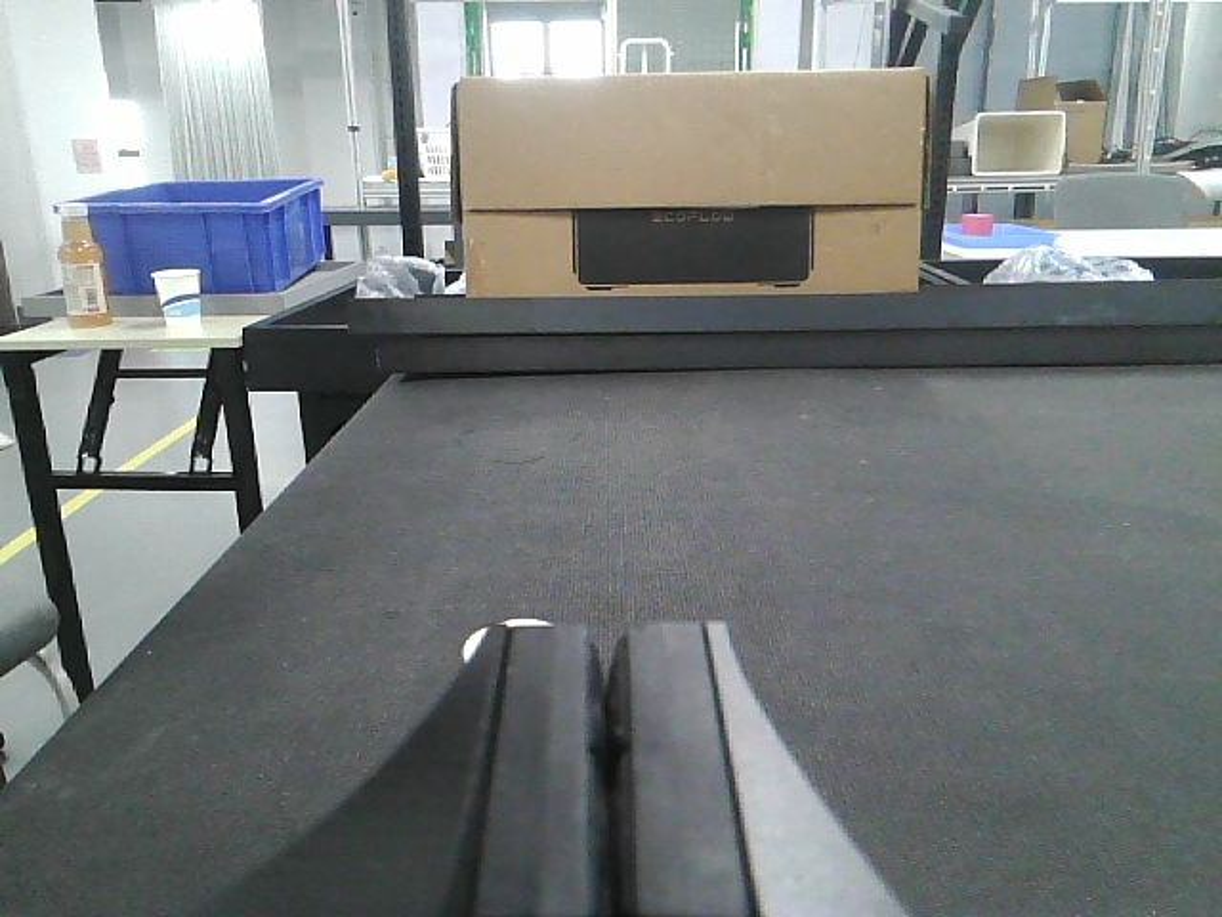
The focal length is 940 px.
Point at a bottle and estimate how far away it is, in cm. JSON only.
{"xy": [83, 268], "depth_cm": 135.9}
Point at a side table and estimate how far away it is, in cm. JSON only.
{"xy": [115, 331], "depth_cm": 134.0}
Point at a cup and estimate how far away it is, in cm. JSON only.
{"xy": [178, 295], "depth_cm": 134.1}
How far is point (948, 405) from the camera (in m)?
0.816
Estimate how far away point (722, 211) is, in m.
0.919
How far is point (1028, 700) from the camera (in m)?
0.401
